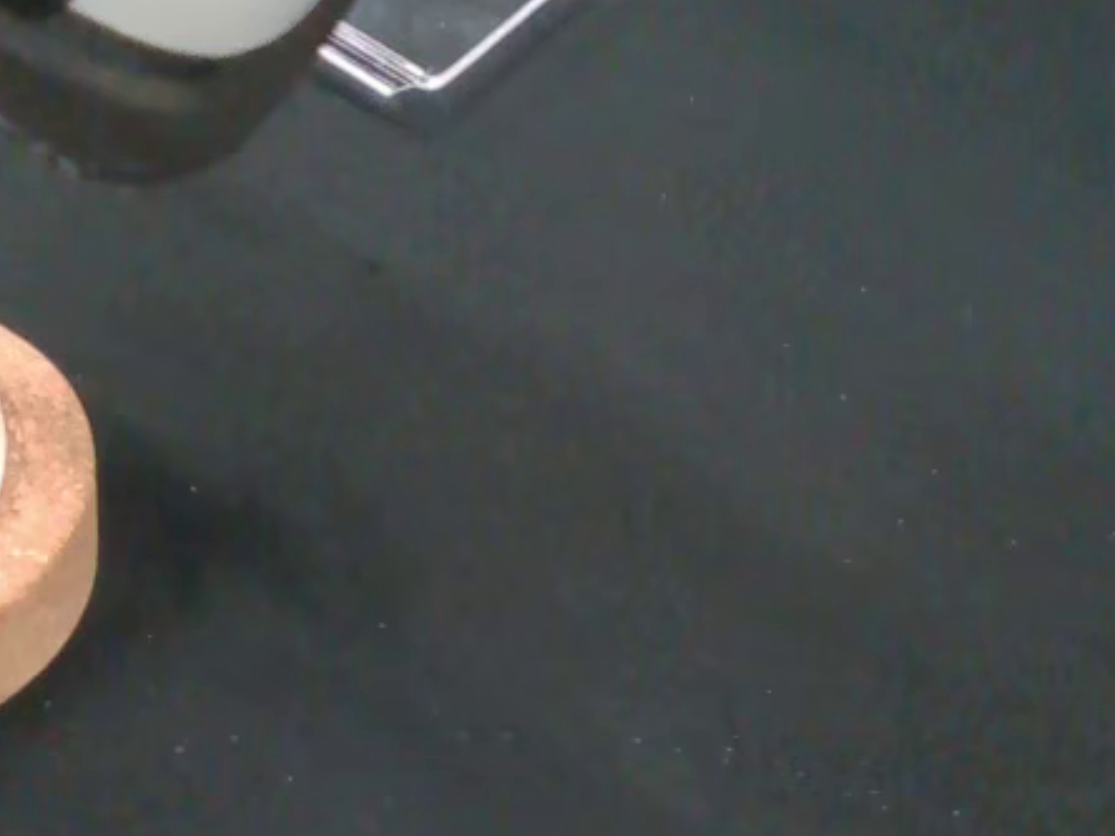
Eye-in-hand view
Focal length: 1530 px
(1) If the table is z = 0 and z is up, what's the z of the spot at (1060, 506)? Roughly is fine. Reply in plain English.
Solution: Its height is 0 mm.
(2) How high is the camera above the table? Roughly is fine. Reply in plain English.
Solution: The camera is at 249 mm.
